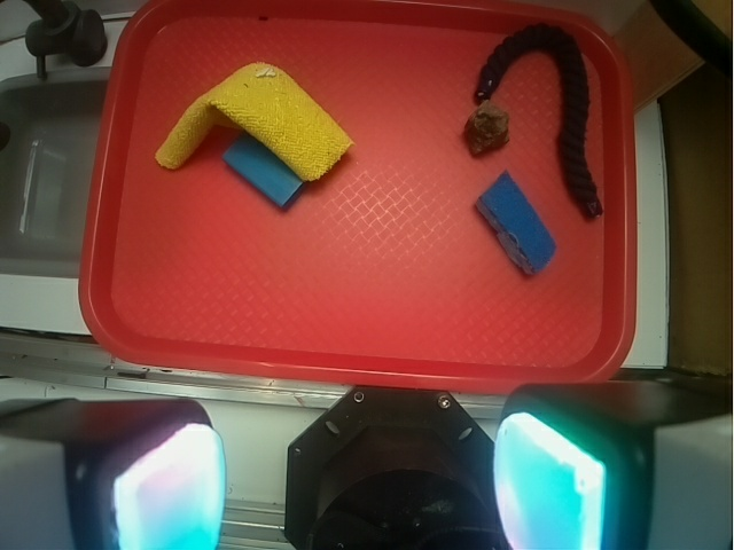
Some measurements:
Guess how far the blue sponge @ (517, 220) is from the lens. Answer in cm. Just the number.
26.6

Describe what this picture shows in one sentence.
A red tray seen from above holds a folded yellow cloth, two blue objects, a small brown lump and a dark piece of rope, with parts of a gripper at the bottom edge of the view.

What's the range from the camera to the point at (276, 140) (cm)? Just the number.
25.6

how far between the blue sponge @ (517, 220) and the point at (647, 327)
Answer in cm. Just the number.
14.0

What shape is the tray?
The tray is a rectangle with rounded corners.

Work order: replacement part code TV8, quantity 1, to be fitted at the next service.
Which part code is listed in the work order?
The part code listed is TV8.

